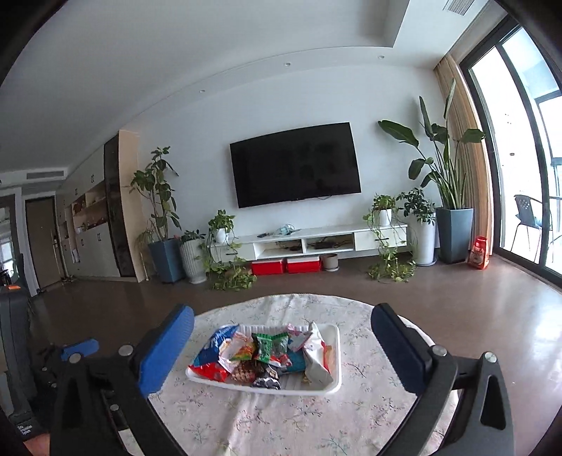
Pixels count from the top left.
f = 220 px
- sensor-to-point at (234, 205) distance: 242 cm
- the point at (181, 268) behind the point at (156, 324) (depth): 99 cm
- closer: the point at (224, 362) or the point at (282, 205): the point at (224, 362)
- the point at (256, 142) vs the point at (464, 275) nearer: the point at (464, 275)
